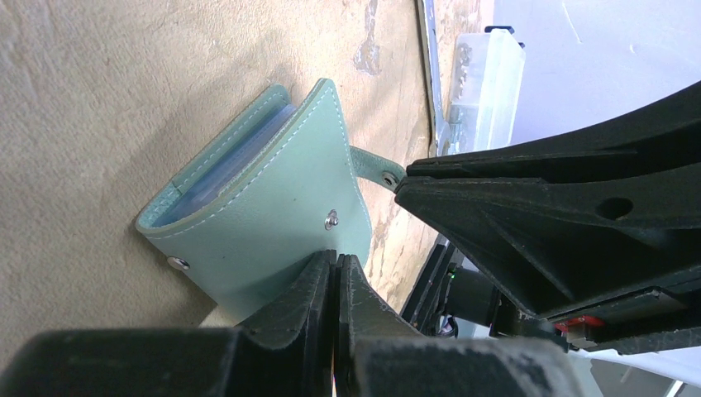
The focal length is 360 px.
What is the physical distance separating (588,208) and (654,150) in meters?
0.032

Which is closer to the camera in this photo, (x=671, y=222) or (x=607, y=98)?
(x=671, y=222)

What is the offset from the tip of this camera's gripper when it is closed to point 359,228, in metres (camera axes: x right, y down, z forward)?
(0.009, -0.010, 0.026)

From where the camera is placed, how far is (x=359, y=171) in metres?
0.167

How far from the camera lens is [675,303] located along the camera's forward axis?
0.377 feet

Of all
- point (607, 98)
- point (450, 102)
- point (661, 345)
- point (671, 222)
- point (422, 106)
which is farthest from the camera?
point (607, 98)

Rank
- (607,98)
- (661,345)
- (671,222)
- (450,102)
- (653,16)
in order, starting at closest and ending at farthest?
(671,222) < (661,345) < (450,102) < (653,16) < (607,98)

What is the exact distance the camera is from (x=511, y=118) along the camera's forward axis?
472 mm

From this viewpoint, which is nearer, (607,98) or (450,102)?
(450,102)

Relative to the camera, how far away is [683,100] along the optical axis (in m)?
0.115

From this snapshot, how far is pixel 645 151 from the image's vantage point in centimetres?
11.8

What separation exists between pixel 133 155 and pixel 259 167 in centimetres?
3.4

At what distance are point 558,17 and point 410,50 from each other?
1.164 ft

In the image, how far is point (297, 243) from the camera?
13.0 centimetres

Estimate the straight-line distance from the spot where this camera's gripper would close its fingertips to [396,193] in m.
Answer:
0.039

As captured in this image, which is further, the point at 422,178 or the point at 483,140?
the point at 483,140

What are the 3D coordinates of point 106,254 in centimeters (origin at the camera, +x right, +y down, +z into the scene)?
(-6.7, 1.5, 9.5)

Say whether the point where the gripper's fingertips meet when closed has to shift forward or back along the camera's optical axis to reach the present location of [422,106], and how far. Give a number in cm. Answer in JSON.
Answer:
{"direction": "forward", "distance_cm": 14.4}

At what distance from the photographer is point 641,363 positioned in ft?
1.113

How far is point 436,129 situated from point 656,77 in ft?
1.204

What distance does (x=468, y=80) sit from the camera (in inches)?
13.62

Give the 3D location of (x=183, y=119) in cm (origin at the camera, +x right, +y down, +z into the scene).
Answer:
(-5.2, -2.5, 10.8)

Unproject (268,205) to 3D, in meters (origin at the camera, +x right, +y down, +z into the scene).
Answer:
(-0.027, 0.002, 0.110)

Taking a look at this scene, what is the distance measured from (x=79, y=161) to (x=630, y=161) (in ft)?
0.542

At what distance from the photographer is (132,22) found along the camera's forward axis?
0.090m

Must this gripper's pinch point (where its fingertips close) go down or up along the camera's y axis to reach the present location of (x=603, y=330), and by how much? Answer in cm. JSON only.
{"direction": "down", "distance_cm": 2.6}

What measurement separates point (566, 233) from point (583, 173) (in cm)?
2.3
